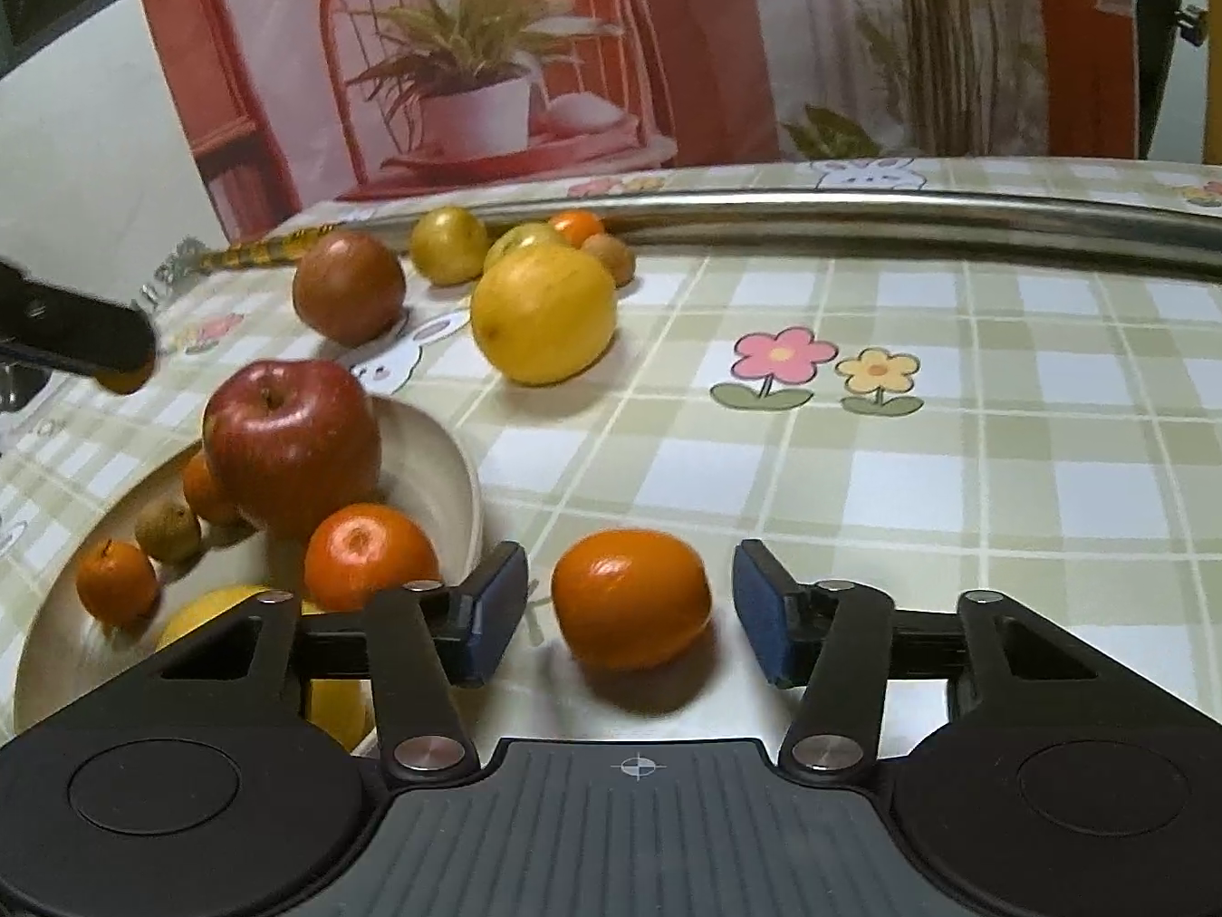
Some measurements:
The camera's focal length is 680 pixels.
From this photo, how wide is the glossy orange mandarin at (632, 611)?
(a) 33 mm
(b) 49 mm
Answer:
a
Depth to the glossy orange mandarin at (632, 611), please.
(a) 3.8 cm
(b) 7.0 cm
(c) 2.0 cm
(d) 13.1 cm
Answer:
d
